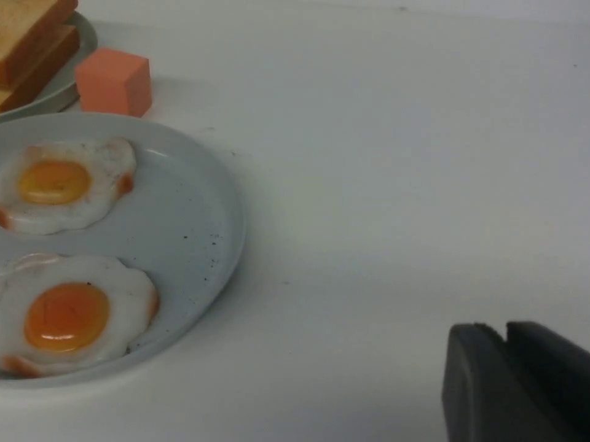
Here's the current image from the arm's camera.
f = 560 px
Prompt: Measure how far the spot at pixel column 490, row 189 and the grey plate at column 189, row 203 are from each other.
(A) 189 millimeters
(B) 99 millimeters
Response: (A)

Prompt: For the spot at pixel column 41, row 41 and the grey plate at column 189, row 203, how much farther from the camera is the first?
(A) 26 millimeters
(B) 50 millimeters
(C) 96 millimeters
Response: (B)

Prompt: So how far is the spot at pixel column 41, row 41 from the spot at pixel column 351, row 221?
(A) 66 millimeters
(B) 101 millimeters
(C) 155 millimeters
(D) 238 millimeters
Response: (D)

Prompt: depth from camera for the spot at pixel column 106, row 106
(A) 361 millimeters
(B) 704 millimeters
Response: (A)

Prompt: Is distance camera to the spot at pixel column 351, row 221 smaller than 200 millimeters?
(A) Yes
(B) No
Response: (B)

Prompt: Camera distance of the spot at pixel column 179, row 398?
(A) 499 millimeters
(B) 237 millimeters
(C) 113 millimeters
Response: (B)

Prompt: Which is closer to the camera if you compare the spot at pixel column 463, row 82 and the spot at pixel column 490, row 189?
(A) the spot at pixel column 463, row 82
(B) the spot at pixel column 490, row 189
Response: (B)

Prompt: How far away does the spot at pixel column 407, row 111 sit from the point where this was shot?
(A) 416 millimeters
(B) 783 millimeters
Response: (A)

